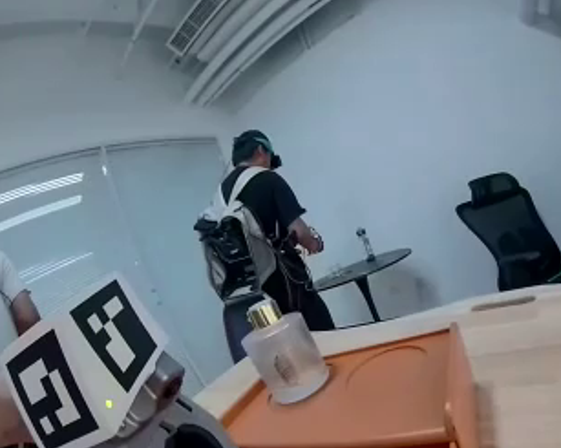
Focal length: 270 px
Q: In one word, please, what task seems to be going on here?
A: Teleoperation
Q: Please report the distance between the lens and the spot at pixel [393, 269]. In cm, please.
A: 209 centimeters
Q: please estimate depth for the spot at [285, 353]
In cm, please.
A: 25 centimeters
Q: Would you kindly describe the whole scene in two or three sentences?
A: A person wearing a backpack and a device on their head stands beside a small round table in a white-walled room with glass panels. In the foreground, a clear bottle with a gold cap sits on an orange tray, next to a white block with black-and-white square markers. An office chair stands on the right, and part of another person shows at the left edge.
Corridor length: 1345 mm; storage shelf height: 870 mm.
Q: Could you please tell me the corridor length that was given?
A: The corridor length given is 1345 mm.
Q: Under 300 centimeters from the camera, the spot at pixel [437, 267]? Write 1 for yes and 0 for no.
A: 1
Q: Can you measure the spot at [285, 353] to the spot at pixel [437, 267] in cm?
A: 196 centimeters
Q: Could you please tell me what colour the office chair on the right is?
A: Black
